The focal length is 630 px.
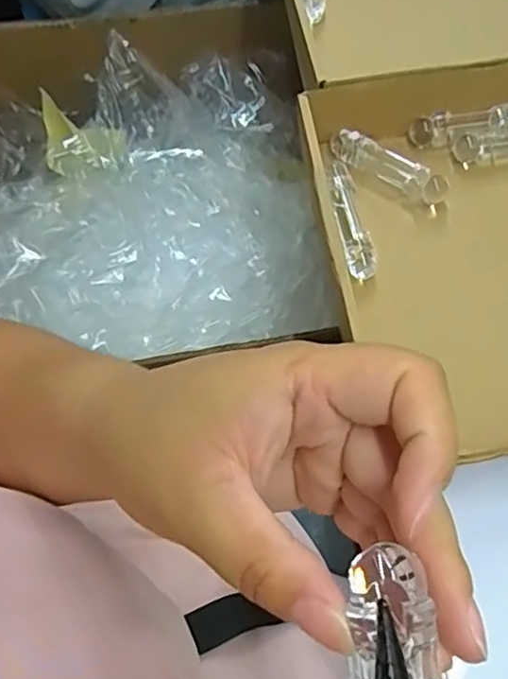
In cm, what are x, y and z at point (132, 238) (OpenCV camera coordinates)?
(-10.9, -9.1, 61.3)

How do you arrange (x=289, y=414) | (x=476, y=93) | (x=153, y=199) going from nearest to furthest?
(x=289, y=414) < (x=476, y=93) < (x=153, y=199)

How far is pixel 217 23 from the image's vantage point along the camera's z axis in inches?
29.43

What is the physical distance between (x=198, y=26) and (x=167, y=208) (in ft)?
0.740

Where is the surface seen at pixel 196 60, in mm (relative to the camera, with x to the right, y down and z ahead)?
(-62, -322, 776)

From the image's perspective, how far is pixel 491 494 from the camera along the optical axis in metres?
0.373

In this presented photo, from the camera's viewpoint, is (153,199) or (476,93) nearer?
(476,93)

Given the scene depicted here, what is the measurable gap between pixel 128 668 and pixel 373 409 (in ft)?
0.507

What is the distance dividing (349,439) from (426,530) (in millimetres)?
34

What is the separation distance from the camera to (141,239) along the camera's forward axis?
2.024 feet

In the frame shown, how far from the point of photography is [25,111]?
31.24 inches

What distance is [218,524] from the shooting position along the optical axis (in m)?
0.166

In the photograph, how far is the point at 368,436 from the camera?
172mm

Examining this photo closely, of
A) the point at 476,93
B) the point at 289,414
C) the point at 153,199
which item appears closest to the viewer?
the point at 289,414

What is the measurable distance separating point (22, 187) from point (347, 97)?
1.350 feet

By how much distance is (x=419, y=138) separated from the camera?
0.491 metres

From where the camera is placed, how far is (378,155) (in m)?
0.477

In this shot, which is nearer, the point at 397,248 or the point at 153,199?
the point at 397,248

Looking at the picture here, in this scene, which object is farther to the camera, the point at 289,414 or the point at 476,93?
the point at 476,93

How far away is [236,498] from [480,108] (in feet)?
1.378

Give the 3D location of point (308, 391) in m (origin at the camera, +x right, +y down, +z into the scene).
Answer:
(0.015, 0.014, 0.169)

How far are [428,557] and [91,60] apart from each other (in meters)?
0.756

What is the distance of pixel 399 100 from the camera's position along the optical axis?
47.0 cm
